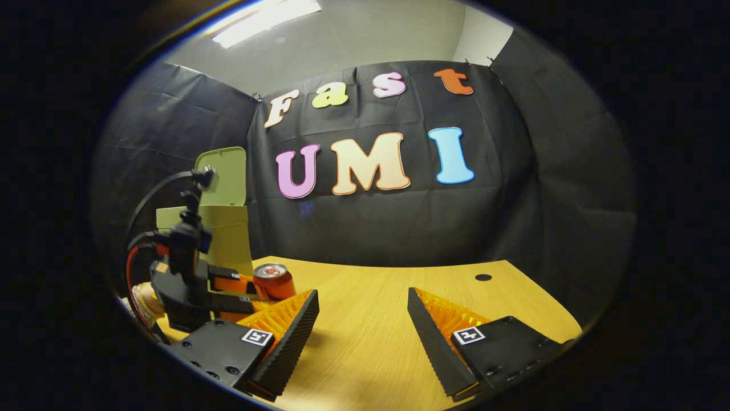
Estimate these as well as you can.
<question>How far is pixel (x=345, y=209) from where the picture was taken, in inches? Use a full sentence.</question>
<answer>The estimated depth of pixel (x=345, y=209) from the camera is 34in.</answer>
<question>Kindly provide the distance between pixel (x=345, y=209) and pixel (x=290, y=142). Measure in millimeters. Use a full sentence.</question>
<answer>The straight-line distance between pixel (x=345, y=209) and pixel (x=290, y=142) is 594mm.</answer>
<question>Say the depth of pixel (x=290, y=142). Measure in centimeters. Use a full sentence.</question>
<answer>From where the picture was taken, pixel (x=290, y=142) is about 96cm away.</answer>
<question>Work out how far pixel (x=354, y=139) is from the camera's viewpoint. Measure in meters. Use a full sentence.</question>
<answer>Pixel (x=354, y=139) is at a depth of 0.84m.</answer>
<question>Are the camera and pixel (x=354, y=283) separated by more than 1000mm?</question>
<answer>No</answer>
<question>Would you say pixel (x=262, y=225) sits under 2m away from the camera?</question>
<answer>Yes</answer>
